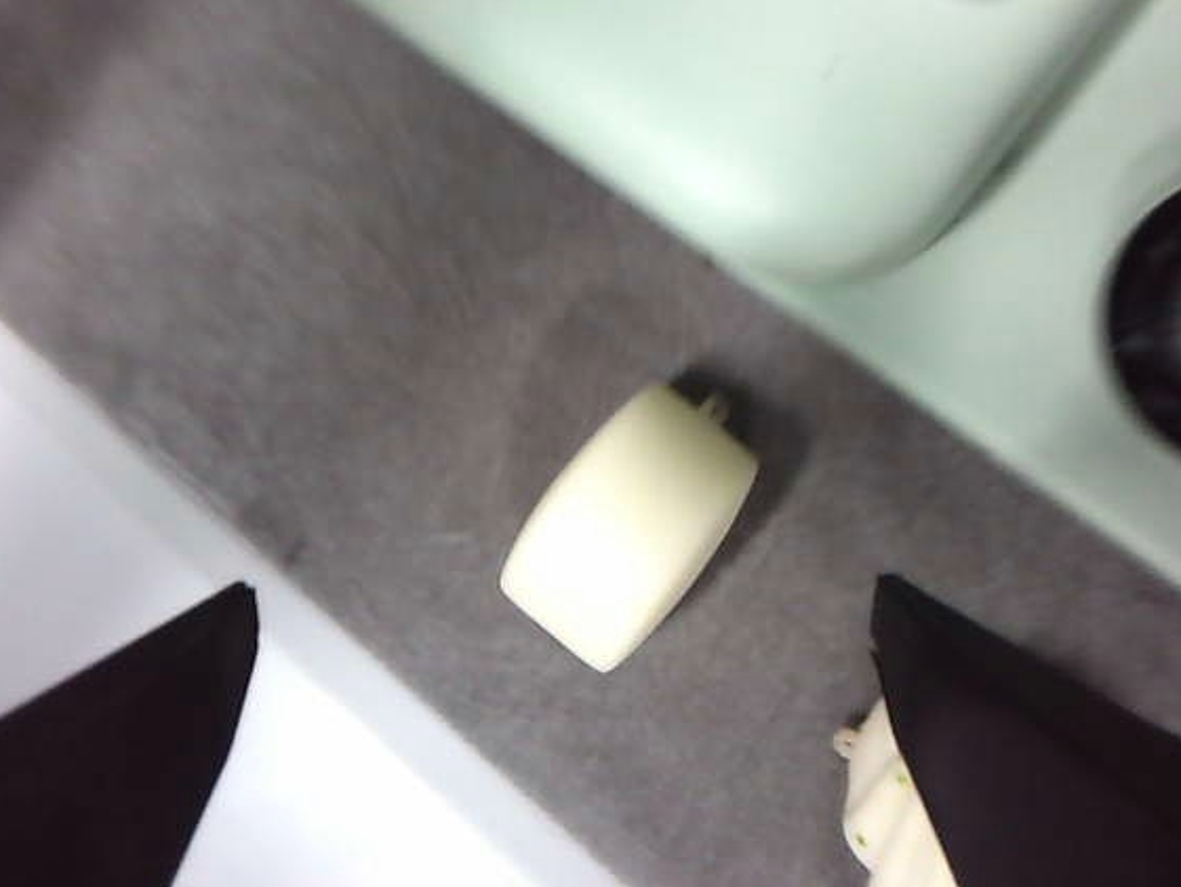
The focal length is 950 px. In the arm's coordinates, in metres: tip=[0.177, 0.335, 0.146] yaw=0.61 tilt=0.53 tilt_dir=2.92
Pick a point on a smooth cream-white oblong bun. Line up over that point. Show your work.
Smooth cream-white oblong bun: pixel (630, 523)
Spot straight below the gripper: (709, 529)
Error right in the image ≈ -0.015 m
Error up in the image ≈ 0.001 m
Image right, in the arm's axes = (cos(yaw), sin(yaw)) = (cos(0.61), sin(0.61)) = (0.820, 0.573)
Image up, in the arm's axes = (-sin(yaw), cos(yaw)) = (-0.573, 0.820)
Move = error right * image right + error up * image up = -0.015 * (0.820, 0.573) + 0.001 * (-0.573, 0.820) = (-0.013, -0.008) m
Goal = tip + move = (0.177, 0.335) + (-0.013, -0.008) = (0.164, 0.327) m
Length of the move = sqrt((-0.013)^2 + (-0.008)^2) = 0.015 m
Lined up to begin with (within 0.02 m)? 0.015 < 0.02, so yes
